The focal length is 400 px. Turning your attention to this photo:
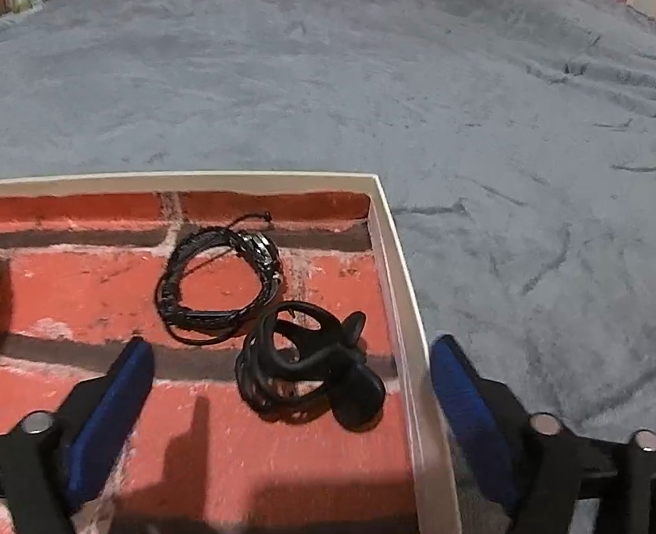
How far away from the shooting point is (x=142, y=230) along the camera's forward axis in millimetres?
225

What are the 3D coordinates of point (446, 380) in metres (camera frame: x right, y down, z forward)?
(0.033, 0.031, 0.104)

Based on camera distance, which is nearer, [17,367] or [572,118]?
[17,367]

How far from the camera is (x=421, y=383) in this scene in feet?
0.477

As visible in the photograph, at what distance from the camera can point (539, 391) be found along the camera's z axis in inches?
6.82

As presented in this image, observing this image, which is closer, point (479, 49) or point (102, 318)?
point (102, 318)

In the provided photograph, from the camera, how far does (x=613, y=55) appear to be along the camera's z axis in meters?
0.432

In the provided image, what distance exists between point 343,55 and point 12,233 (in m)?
0.424

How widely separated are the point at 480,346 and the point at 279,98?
288mm

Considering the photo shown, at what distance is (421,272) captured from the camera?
0.733ft

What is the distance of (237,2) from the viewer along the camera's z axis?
680mm

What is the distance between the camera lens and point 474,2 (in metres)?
0.774

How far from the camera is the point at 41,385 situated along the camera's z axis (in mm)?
148

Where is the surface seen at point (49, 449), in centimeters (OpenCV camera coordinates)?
(-5.4, 3.8, 6.1)

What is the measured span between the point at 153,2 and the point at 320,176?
81.8cm

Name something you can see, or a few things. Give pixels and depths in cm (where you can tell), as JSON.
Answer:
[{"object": "grey plush bedspread", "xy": [549, 147], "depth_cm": 34.0}, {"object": "black cord bracelet", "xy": [217, 278]}, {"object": "shallow white-rimmed box", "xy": [396, 265], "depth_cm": 18.6}]

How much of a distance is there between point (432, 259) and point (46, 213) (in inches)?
9.73
